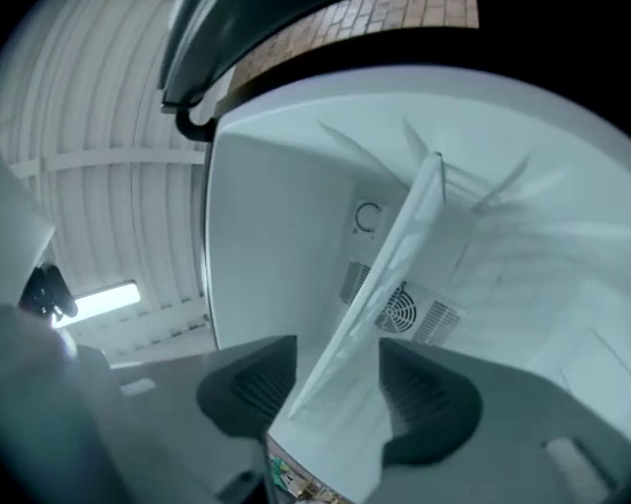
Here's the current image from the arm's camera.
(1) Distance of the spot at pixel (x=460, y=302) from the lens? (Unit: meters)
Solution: Estimated at 0.171 m.
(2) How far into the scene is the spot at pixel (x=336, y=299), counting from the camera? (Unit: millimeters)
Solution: 311 mm.
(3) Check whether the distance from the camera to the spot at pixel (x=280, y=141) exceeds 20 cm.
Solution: nope
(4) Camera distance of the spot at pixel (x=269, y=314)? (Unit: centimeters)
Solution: Estimated at 23.4 cm.
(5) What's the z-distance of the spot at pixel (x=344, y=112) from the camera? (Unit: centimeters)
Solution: The camera is 5.8 cm from the spot at pixel (x=344, y=112).
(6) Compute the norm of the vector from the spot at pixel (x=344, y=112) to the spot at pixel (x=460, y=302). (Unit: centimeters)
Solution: Estimated: 24.2 cm.
